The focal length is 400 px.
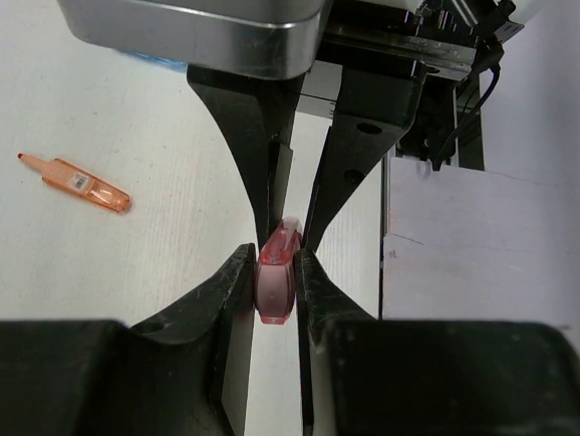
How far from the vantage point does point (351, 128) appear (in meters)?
0.114

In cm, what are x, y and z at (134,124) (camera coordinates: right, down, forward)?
(-16.3, -9.9, 41.3)

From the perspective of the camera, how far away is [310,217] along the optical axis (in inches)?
6.60

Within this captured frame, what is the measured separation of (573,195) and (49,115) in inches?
24.01

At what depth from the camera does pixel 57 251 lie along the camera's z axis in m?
0.373

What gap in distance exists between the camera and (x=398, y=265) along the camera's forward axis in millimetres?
420

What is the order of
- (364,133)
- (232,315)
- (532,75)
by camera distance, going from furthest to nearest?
(532,75)
(364,133)
(232,315)

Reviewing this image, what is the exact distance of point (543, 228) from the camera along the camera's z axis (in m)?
0.464

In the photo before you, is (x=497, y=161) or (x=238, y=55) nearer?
(x=238, y=55)

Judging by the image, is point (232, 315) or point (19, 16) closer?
point (232, 315)

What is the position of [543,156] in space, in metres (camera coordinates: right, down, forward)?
(0.318, -0.077, 0.488)

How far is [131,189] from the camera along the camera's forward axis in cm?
39.7

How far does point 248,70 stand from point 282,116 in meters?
0.078

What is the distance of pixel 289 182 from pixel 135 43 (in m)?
0.362

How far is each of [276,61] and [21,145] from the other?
1.399ft

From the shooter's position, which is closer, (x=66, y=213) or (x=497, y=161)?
(x=66, y=213)

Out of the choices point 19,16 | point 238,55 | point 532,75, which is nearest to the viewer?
point 238,55

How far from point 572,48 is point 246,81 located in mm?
618

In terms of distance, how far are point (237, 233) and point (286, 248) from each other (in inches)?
10.38

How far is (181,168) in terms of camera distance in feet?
1.345

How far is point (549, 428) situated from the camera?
2.9 centimetres

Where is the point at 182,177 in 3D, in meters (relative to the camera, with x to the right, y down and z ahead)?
(-0.112, -0.042, 0.408)

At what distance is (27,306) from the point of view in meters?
0.359
